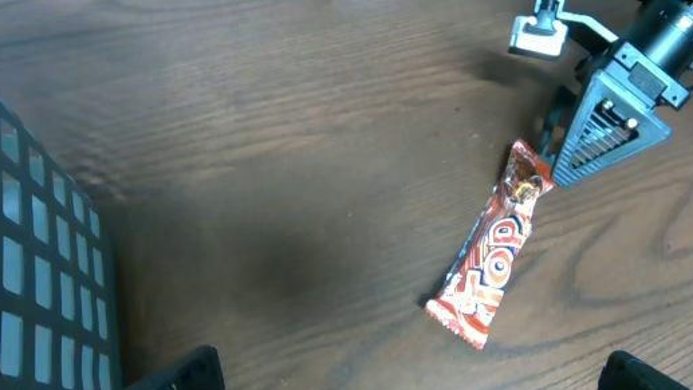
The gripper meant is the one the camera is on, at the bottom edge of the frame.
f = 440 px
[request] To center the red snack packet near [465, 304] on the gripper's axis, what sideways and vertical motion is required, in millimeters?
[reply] right 41 mm and down 137 mm
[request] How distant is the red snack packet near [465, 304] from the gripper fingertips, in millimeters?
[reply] 251 mm
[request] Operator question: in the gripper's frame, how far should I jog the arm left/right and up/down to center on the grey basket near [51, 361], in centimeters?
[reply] left 16.9 cm and down 7.6 cm
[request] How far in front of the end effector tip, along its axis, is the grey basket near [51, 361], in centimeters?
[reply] 8.1 cm
